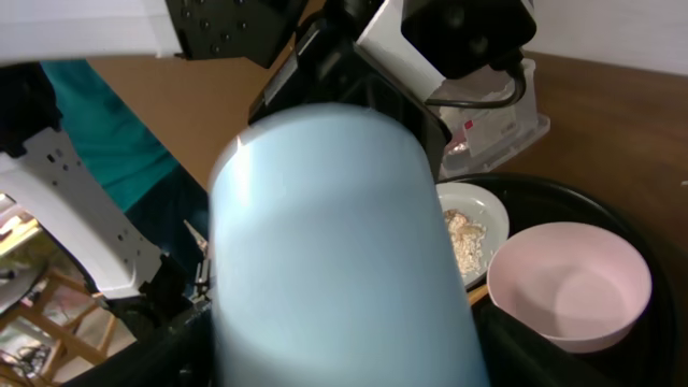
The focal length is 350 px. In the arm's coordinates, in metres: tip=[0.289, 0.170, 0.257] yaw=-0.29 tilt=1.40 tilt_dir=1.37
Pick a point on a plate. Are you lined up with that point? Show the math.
Plate: pixel (464, 198)
Spot straight below the gripper: (340, 321)
Offset right in the picture ~ 0.060 m
Offset up in the picture ~ 0.332 m
Picture right, in the arm's axes = (cos(yaw), sin(yaw)) = (cos(-0.29), sin(-0.29)) = (0.958, -0.286)
Picture up, in the arm's axes = (-sin(yaw), cos(yaw)) = (0.286, 0.958)
Move = offset right * picture right + offset up * picture up = 0.060 * (0.958, -0.286) + 0.332 * (0.286, 0.958) = (0.152, 0.301) m
Goal = tip + move = (0.289, 0.170) + (0.152, 0.301) = (0.441, 0.471) m
Distance to move = sqrt(0.152**2 + 0.301**2) = 0.337 m
Lined up (within 0.02 m)? 0.337 >= 0.02, so no
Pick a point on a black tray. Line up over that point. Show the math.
Black tray: pixel (636, 363)
Spot straight below the gripper: (340, 321)
Offset right in the picture ~ 0.125 m
Offset up in the picture ~ 0.086 m (as if seen from straight overhead; perspective puts the point's pixel below the landing spot)
Picture right, in the arm's axes = (cos(yaw), sin(yaw)) = (cos(-0.29), sin(-0.29)) = (0.958, -0.286)
Picture up, in the arm's axes = (-sin(yaw), cos(yaw)) = (0.286, 0.958)
Move = offset right * picture right + offset up * picture up = 0.125 * (0.958, -0.286) + 0.086 * (0.286, 0.958) = (0.144, 0.047) m
Goal = tip + move = (0.289, 0.170) + (0.144, 0.047) = (0.433, 0.217) m
Distance to move = sqrt(0.144**2 + 0.047**2) = 0.151 m
Lined up already (within 0.02 m)? 0.151 >= 0.02, so no
